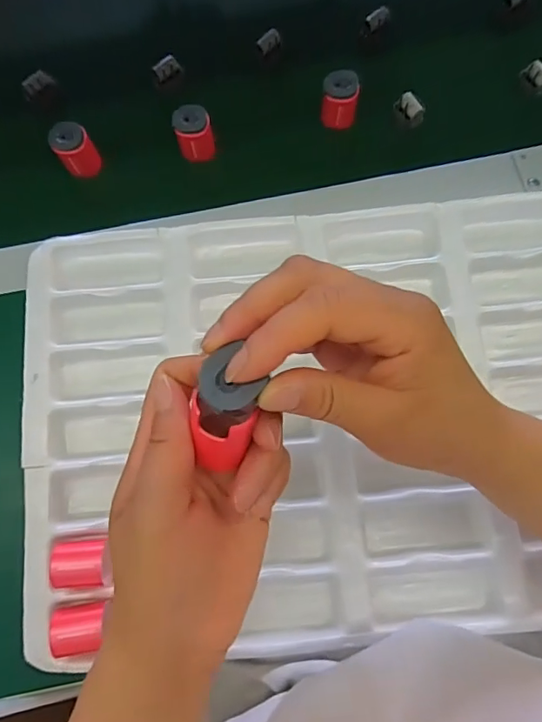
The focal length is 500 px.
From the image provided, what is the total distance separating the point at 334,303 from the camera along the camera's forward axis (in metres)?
0.18

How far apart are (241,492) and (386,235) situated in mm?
271

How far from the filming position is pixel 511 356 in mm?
393

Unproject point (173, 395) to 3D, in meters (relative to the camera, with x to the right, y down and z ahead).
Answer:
(-0.042, 0.015, 0.216)

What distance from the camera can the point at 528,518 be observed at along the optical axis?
0.27m

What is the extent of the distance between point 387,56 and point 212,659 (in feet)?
1.70

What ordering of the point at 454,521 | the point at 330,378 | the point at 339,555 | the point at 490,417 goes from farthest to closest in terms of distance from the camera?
the point at 454,521 → the point at 339,555 → the point at 490,417 → the point at 330,378

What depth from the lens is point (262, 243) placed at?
405mm

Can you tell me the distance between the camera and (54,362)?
382mm

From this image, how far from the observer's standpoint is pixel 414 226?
405 millimetres

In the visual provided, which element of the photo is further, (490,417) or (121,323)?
(121,323)

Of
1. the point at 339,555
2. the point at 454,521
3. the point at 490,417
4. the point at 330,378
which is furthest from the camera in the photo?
the point at 454,521

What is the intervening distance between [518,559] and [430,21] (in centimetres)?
47.3

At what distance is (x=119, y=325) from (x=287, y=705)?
0.29 meters

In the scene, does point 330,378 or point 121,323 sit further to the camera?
point 121,323

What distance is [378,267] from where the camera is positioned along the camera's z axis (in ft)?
1.31

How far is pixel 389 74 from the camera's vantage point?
19.12 inches

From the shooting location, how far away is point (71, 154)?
0.41 m

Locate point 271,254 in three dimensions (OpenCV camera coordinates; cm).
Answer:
(0.0, -8.7, 40.6)

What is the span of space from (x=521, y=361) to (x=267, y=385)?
0.27 metres

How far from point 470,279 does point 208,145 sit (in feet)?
0.82

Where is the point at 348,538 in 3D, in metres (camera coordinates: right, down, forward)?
(0.054, 0.125, 0.353)

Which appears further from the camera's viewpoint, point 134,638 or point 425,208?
point 425,208
